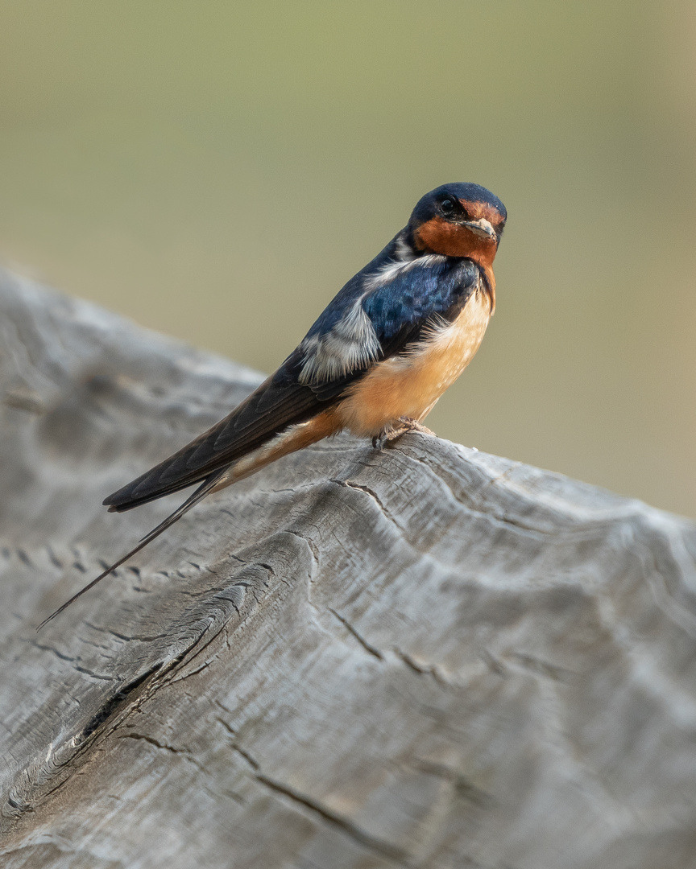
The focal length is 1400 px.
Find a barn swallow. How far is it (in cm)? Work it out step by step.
Pixel: (356, 357)
Edge pixels: (43, 625), (506, 218)
Span in the image = sqrt((506 - 43)^2 + (625 - 218)^2) = 616 px
Real span ≈ 17.0 cm
Distance = focal length * real span / span in the image = 1400 * 17.0 / 616 = 38.6 cm
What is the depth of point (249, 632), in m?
0.278
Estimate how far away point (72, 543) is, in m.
0.342
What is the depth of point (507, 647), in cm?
24.5
